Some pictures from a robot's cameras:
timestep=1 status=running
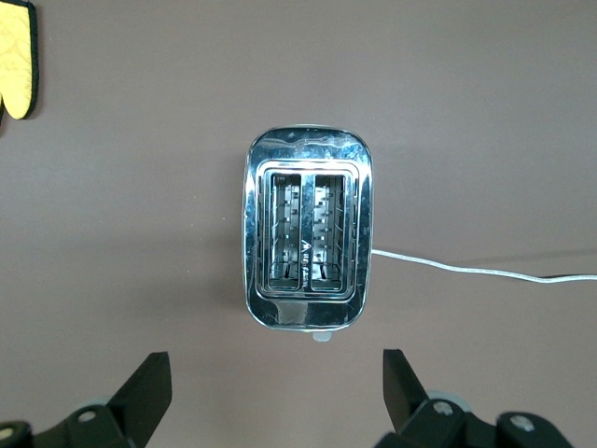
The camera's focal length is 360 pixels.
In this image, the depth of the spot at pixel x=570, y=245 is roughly 23.9 inches.
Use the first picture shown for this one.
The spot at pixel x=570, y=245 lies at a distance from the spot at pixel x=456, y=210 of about 8.1 inches.
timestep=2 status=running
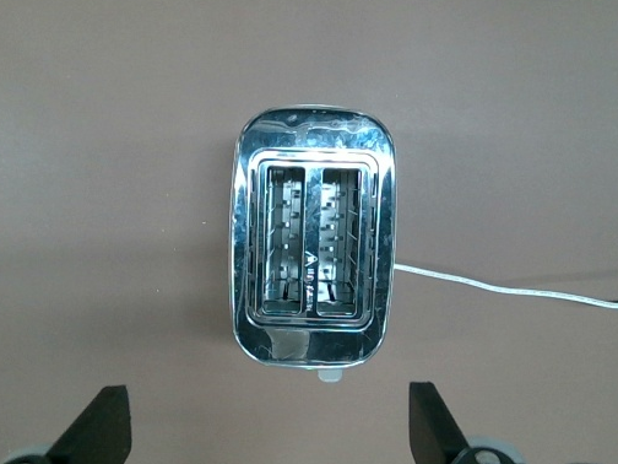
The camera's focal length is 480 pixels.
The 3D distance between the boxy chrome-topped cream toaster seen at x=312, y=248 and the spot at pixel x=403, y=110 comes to 10.4 inches.
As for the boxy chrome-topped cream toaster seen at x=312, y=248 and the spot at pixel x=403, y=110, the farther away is the spot at pixel x=403, y=110.
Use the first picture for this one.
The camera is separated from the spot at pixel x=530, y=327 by 24.5 inches.
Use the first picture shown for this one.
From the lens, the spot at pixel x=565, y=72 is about 22.8 inches away.
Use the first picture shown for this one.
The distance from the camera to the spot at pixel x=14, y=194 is 24.0 inches.
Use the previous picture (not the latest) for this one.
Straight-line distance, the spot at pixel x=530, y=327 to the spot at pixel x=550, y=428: 25.1 inches.
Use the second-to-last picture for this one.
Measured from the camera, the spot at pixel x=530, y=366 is 24.8 inches away.
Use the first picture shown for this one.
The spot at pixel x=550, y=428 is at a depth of 3.7 inches.
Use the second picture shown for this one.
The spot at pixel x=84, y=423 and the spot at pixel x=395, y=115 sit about 21.7 inches from each other.
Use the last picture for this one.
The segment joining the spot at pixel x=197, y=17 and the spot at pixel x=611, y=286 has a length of 25.4 inches.
